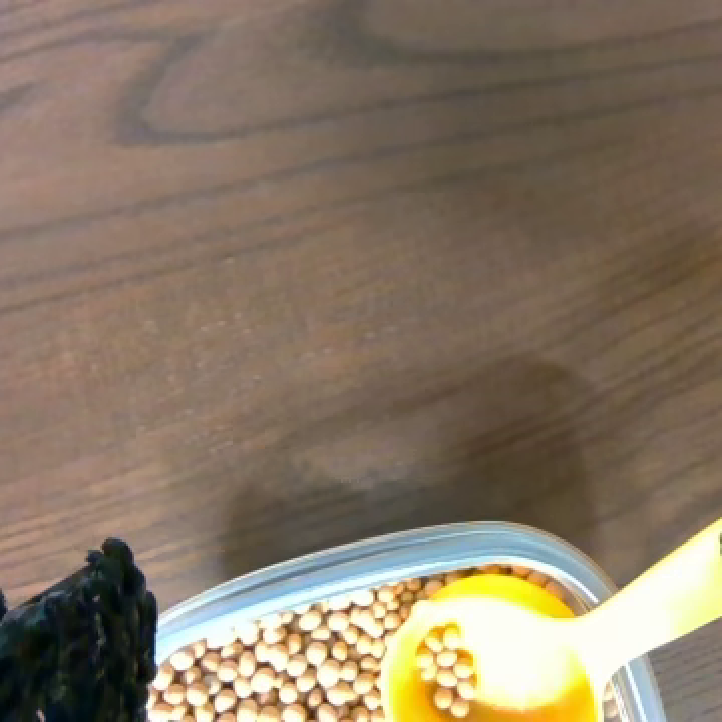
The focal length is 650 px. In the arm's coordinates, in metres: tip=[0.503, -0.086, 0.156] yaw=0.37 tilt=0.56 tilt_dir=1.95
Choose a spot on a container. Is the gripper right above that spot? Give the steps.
Container: at (420, 552)
Where the gripper would land: (454, 523)
Error right in the picture ≈ -0.010 m
Error up in the picture ≈ -0.008 m
Picture right, in the arm's axes = (cos(yaw), sin(yaw)) = (cos(0.37), sin(0.37)) = (0.932, 0.362)
Picture up, in the arm's axes = (-sin(yaw), cos(yaw)) = (-0.362, 0.932)
Move = error right × picture right + error up × picture up = -0.010 × (0.932, 0.362) + (-0.008) × (-0.362, 0.932) = (-0.006, -0.011) m
Target = tip + move = (0.503, -0.086) + (-0.006, -0.011) = (0.497, -0.097) m
Distance to move = √((-0.006)² + (-0.011)²) = 0.013 m
Lined up (within 0.02 m)? 0.013 < 0.02, so yes
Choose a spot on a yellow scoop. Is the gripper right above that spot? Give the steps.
Yellow scoop: at (548, 654)
Where the gripper would land: (454, 523)
Error right in the picture ≈ 0.026 m
Error up in the picture ≈ -0.036 m
Picture right, in the arm's axes = (cos(yaw), sin(yaw)) = (cos(0.37), sin(0.37)) = (0.932, 0.362)
Picture up, in the arm's axes = (-sin(yaw), cos(yaw)) = (-0.362, 0.932)
Move = error right × picture right + error up × picture up = 0.026 × (0.932, 0.362) + (-0.036) × (-0.362, 0.932) = (0.037, -0.024) m
Target = tip + move = (0.503, -0.086) + (0.037, -0.024) = (0.540, -0.110) m
Distance to move = √(0.037² + (-0.024)²) = 0.044 m
Lined up (within 0.02 m)? 0.044 ≥ 0.02, so no
